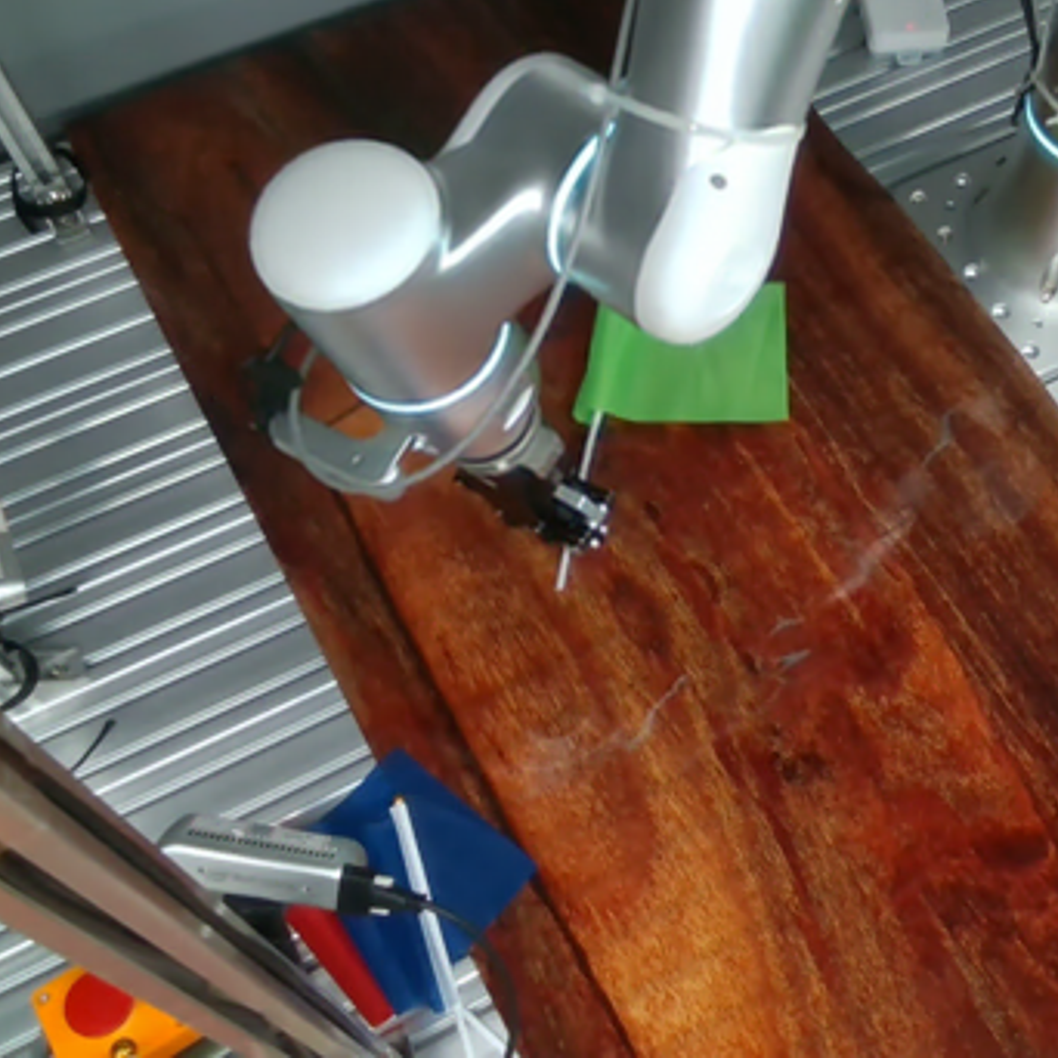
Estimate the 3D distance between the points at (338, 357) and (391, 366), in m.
0.03
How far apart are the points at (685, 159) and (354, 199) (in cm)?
15.4
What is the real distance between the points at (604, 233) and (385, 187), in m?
0.11
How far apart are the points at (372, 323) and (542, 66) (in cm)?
16.4
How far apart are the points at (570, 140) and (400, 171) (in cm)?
9.0
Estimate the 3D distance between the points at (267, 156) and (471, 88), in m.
0.12
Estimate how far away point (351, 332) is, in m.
0.71
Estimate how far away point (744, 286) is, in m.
0.73
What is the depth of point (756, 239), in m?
0.72
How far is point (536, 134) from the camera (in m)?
0.71
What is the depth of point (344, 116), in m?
0.68
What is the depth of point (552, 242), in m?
0.73
